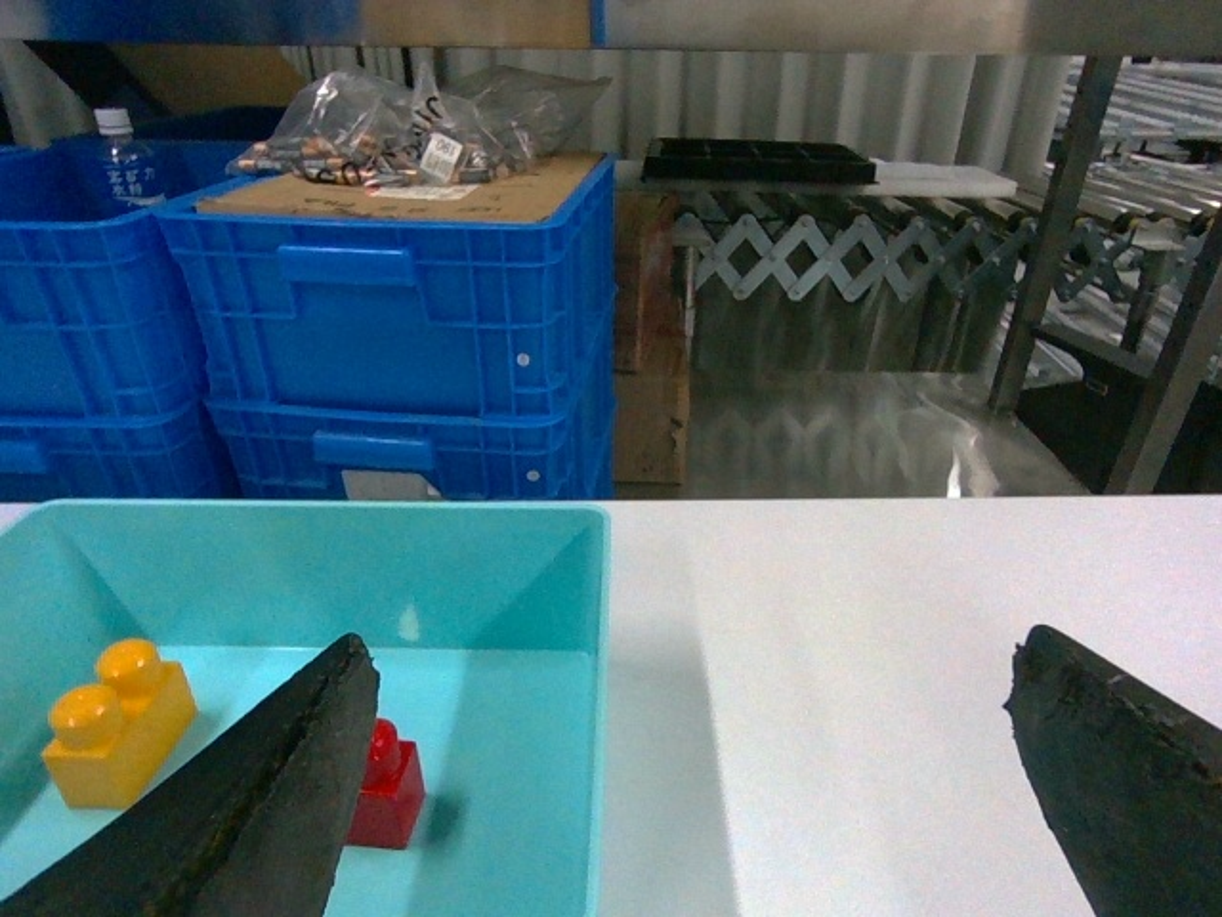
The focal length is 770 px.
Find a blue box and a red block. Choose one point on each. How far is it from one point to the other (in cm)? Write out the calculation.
Blue box: at (478, 602), depth ≈ 44.2 cm
Red block: at (392, 791), depth ≈ 32.7 cm
Difference across the image ≈ 6.4 cm
Depth difference = 44.2 − 32.7 = 11.5 cm
Total distance = √(difference across the image² + depth difference²) = √(6.4² + 11.5²) = 13.2 cm
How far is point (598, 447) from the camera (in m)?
0.91
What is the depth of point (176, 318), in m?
0.63
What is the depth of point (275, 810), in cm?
7.6
